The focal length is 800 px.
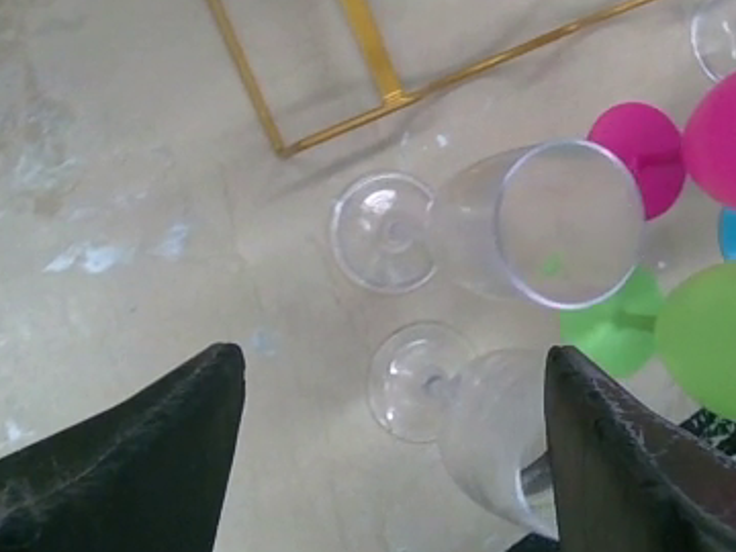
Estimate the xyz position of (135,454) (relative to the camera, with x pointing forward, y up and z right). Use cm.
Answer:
(9.9, -2.1, -2.8)

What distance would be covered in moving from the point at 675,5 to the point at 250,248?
0.312m

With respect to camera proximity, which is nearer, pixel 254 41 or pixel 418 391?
pixel 254 41

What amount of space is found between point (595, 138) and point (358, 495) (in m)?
0.253

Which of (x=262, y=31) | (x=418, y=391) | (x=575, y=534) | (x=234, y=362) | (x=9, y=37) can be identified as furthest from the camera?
(x=418, y=391)

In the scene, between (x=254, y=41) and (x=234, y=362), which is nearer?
(x=234, y=362)

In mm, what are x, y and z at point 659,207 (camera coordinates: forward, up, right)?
(487, 43, 184)

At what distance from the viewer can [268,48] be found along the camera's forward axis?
0.427 meters

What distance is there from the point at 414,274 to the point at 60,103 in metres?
0.204

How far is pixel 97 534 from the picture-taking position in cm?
9.0

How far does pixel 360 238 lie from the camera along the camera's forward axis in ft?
1.456

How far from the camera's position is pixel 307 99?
0.434 metres

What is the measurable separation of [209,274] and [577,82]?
246 mm

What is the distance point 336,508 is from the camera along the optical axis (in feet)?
1.464

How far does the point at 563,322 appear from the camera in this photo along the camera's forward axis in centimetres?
47.4

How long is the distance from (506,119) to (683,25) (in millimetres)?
145

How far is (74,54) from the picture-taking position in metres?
0.404

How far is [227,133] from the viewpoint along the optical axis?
0.424 m

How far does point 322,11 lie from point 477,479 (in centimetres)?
26.5

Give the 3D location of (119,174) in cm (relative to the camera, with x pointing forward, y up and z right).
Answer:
(41.2, 5.2, -12.5)

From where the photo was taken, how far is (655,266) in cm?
49.1

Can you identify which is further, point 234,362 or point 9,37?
point 9,37

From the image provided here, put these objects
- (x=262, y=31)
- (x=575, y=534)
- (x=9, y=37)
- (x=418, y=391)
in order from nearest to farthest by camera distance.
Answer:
1. (x=575, y=534)
2. (x=9, y=37)
3. (x=262, y=31)
4. (x=418, y=391)
